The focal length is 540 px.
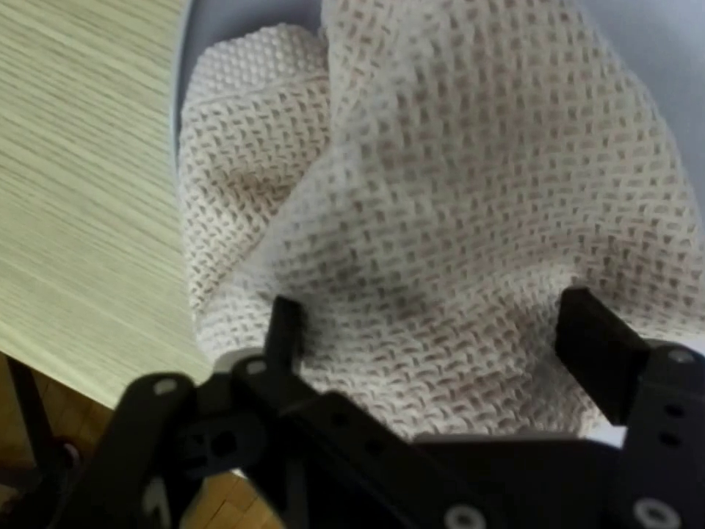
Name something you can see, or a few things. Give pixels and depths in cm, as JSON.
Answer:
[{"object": "crumpled beige cloth", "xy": [459, 183], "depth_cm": 13.5}]

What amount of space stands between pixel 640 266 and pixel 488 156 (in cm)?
5.7

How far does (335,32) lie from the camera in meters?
0.146

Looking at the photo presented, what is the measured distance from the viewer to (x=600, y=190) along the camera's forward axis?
146mm

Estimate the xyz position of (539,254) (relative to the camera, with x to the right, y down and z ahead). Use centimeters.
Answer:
(5.2, -0.3, 15.2)

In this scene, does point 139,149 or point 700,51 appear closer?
point 700,51

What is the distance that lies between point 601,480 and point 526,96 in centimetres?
8.8

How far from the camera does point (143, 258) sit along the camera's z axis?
0.217 metres

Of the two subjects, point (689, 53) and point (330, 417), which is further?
point (689, 53)

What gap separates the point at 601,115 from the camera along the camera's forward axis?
138 mm

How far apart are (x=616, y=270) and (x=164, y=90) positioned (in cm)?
15.8

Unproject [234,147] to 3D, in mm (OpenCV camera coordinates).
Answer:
(-36, -36, 162)

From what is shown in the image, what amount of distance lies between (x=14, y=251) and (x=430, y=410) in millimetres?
193

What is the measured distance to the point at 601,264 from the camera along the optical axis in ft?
0.509

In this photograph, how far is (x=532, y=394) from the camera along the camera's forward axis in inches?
5.88

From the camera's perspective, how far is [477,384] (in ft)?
0.476

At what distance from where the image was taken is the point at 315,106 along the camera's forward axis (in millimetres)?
160

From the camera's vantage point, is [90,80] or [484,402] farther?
[90,80]
